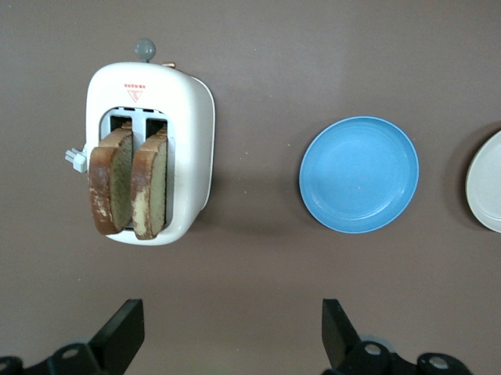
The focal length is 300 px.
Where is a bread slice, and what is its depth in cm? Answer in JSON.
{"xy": [149, 179], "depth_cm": 29.3}
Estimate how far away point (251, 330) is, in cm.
60.4
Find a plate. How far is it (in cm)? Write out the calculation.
Pixel: (358, 173)
Edge pixels: (300, 175), (418, 175)
Apparent size = 418 - 300 = 118 px
Physical size: about 19.8 cm
Distance = focal length * physical size / apparent size = 300 * 19.8 / 118 = 50.3 cm
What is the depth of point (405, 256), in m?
0.562
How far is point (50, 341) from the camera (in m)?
0.615
